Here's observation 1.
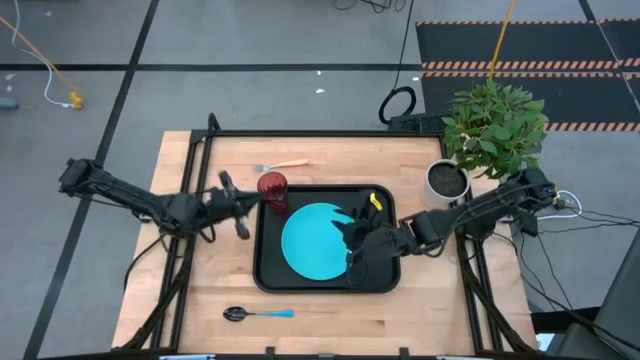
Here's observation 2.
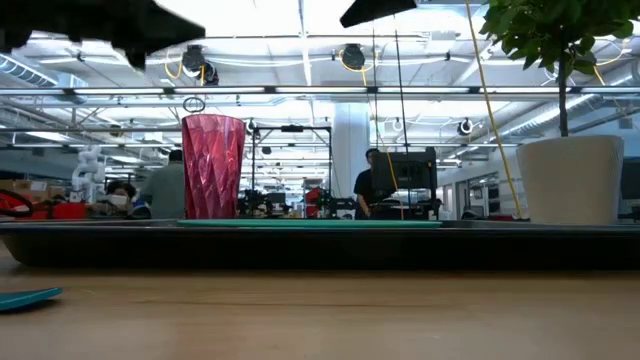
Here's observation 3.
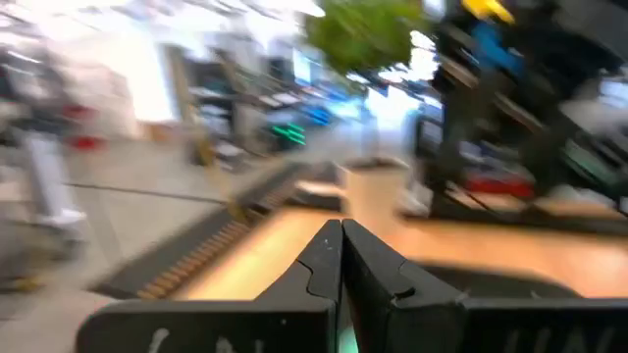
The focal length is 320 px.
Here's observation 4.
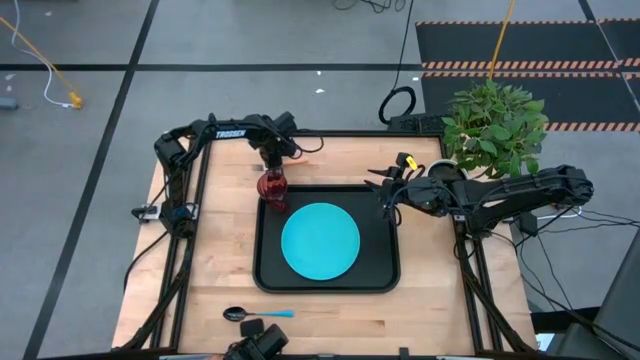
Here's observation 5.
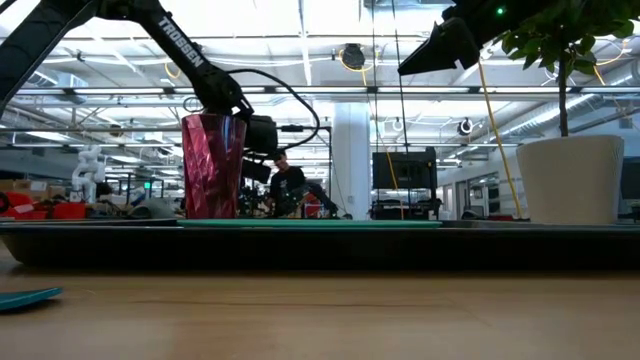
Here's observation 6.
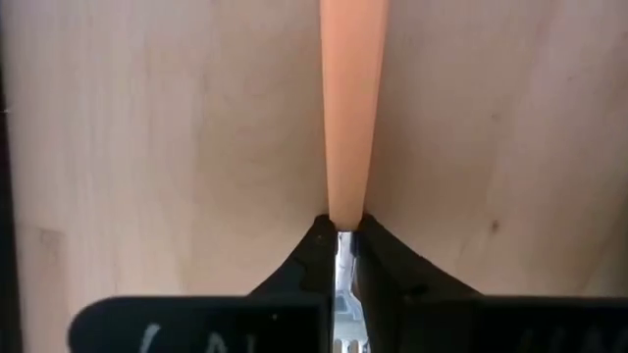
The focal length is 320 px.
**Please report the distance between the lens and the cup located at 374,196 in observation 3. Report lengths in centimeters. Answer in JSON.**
{"result_cm": 60}

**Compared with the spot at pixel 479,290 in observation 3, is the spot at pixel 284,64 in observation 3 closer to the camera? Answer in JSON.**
{"result": false}

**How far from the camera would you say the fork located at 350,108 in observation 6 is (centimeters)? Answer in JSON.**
{"result_cm": 8}

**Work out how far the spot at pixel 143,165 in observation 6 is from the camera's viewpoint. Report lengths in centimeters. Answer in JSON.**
{"result_cm": 10}

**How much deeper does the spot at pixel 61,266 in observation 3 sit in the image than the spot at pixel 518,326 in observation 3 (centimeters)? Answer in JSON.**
{"result_cm": 208}

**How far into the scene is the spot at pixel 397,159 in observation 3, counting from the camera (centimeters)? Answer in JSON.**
{"result_cm": 65}

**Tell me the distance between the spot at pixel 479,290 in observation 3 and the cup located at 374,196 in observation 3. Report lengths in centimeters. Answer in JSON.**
{"result_cm": 23}

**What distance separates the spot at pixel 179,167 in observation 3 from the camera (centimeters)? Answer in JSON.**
{"result_cm": 437}

